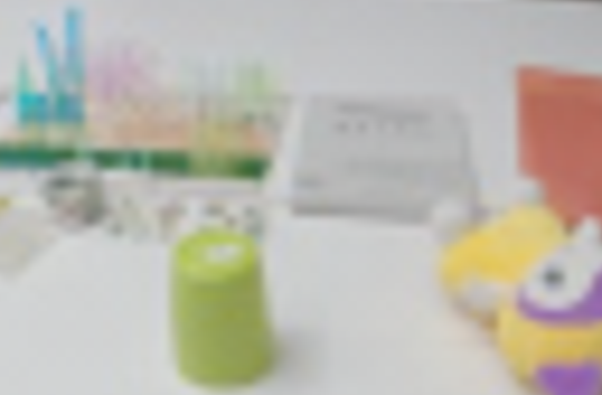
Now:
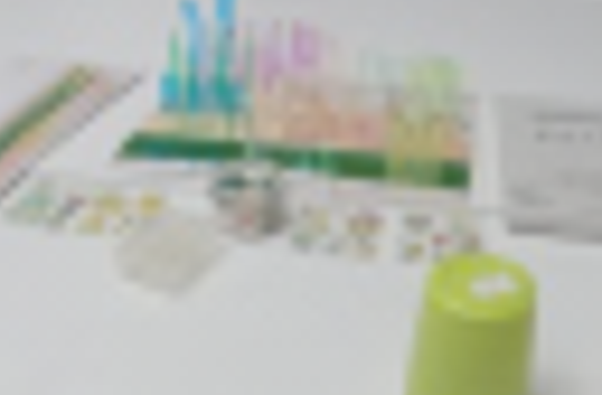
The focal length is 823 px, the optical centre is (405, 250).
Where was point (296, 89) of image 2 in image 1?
[129, 98]
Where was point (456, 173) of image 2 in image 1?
[255, 166]
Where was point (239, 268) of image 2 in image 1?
[63, 253]
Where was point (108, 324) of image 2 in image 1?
out of view
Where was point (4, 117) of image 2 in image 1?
out of view
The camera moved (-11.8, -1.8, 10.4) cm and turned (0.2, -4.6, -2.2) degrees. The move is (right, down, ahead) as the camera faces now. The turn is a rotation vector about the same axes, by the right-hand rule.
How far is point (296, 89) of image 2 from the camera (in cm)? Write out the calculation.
Match in image 1: (129, 98)
Lens distortion: too large to triangulate
Estimated depth ≈ 73.6 cm
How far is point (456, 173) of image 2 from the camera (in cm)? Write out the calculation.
Match in image 1: (255, 166)
Lens distortion: small
Without the rotation = (255, 166) rotated by (-0.2, 4.6, 2.2) degrees = (326, 165)
Parallax in x = 326 - 456 = -130 px
Pixels from centre = 326 - 405 = -79 px
Depth = (focal length · move right - pixels from centre · move ahead) / parallax = (823 · (-11.8) - (-79) · 10.4) / (-130) = (-9711.4 - (-821.6)) / (-130) = -8889.8 / (-130) = 68.4 cm
